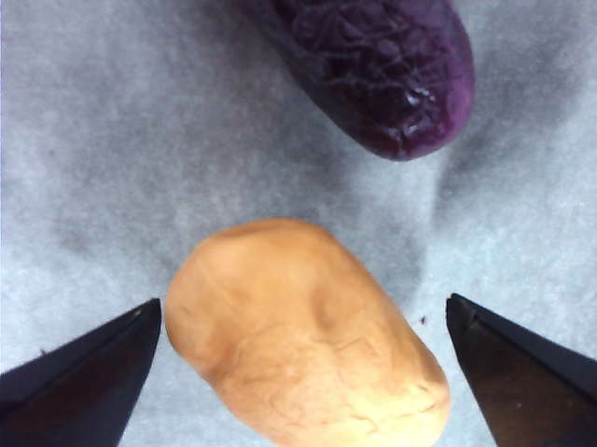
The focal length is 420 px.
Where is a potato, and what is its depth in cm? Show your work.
Position in the image: (278, 317)
Edges: (237, 414), (379, 287)
Apparent size = sqrt((379 - 237)^2 + (414 - 287)^2) = 191 px
Real size: about 5.2 cm
Distance = focal length * real size / apparent size = 420 * 5.2 / 191 = 11.4 cm
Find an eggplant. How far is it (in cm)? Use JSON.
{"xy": [384, 65], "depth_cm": 10.2}
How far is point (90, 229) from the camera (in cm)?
14.9
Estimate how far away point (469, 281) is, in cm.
17.1
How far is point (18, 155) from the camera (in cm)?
13.8
